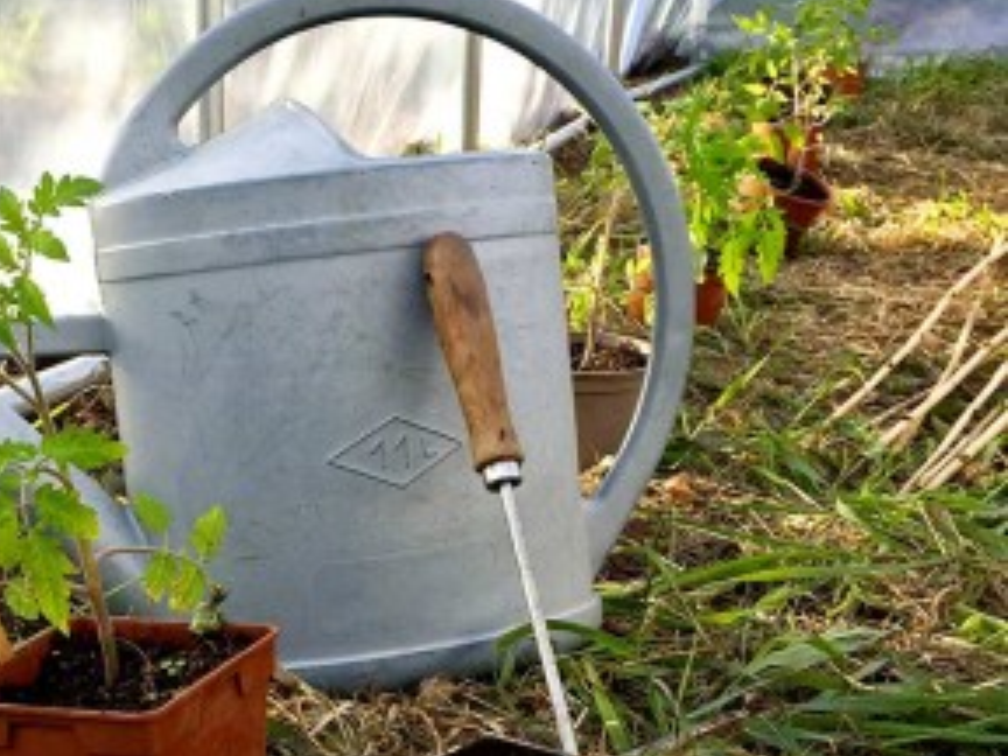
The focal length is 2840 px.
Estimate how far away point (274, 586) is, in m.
1.392
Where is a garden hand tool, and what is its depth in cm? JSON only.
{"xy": [491, 418], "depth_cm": 132.9}
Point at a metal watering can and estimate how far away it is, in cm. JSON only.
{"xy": [348, 351], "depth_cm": 137.7}
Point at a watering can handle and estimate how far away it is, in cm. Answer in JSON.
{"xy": [537, 50], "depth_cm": 146.6}
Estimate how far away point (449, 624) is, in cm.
142.0
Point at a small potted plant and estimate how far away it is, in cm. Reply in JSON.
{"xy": [92, 680], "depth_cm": 123.0}
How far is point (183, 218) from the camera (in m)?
1.384
